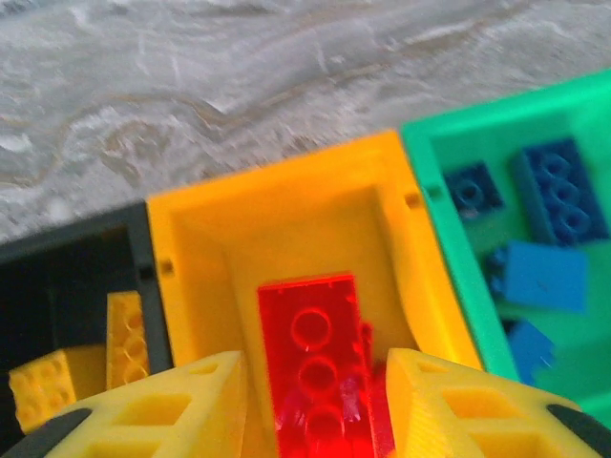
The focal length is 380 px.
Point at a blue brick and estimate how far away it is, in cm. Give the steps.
Location: (536, 276)
Edge pixels: (533, 306), (541, 244)
Size in pixels = sqrt((541 - 533)^2 + (306 - 244)^2) = 63 px
True size: about 3.3 cm
Depth = focal length * true size / size in pixels = 380 * 3.3 / 63 = 19.9 cm
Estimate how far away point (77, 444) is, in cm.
5.4
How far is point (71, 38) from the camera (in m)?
0.29
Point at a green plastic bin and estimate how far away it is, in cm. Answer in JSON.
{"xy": [489, 133], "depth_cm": 17.9}
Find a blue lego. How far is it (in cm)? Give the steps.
Location: (550, 174)
Edge pixels: (541, 145), (575, 244)
Size in pixels = sqrt((575 - 541)^2 + (244 - 145)^2) = 105 px
True size: about 5.9 cm
Depth = focal length * true size / size in pixels = 380 * 5.9 / 105 = 21.4 cm
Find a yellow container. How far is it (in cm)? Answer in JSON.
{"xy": [340, 209], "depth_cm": 22.5}
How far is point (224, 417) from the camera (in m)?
0.07
